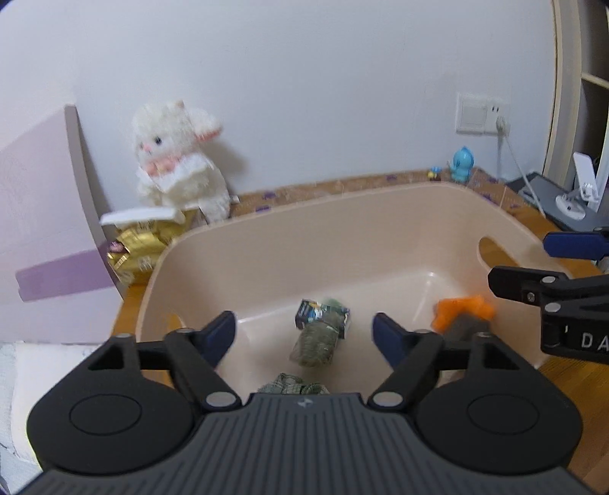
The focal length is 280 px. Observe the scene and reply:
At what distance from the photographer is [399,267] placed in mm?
314

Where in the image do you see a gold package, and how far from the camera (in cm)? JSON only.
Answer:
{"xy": [140, 243], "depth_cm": 34.7}

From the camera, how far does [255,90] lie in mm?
443

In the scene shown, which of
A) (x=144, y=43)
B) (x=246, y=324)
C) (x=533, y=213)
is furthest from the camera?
(x=533, y=213)

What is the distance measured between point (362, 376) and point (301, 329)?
7.8 centimetres

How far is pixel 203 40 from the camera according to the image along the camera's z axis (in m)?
0.369

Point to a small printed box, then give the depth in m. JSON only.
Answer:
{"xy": [308, 312], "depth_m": 0.271}

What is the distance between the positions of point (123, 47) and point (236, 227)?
44.4cm

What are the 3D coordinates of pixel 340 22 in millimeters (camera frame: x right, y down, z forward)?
(62, -400, 384)

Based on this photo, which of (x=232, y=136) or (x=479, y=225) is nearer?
(x=479, y=225)

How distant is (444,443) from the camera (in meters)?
0.041

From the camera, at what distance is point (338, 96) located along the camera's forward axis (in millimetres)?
472

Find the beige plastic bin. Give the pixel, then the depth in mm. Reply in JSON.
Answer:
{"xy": [342, 236], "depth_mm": 276}

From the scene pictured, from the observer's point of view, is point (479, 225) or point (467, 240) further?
point (467, 240)

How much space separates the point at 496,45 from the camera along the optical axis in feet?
1.352

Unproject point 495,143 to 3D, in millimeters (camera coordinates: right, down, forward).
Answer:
(478, -263, 567)

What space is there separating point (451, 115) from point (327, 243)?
1.567 ft

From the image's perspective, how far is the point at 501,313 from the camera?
22.2 cm

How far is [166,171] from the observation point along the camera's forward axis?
0.384m

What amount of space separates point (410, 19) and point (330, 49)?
0.182 meters
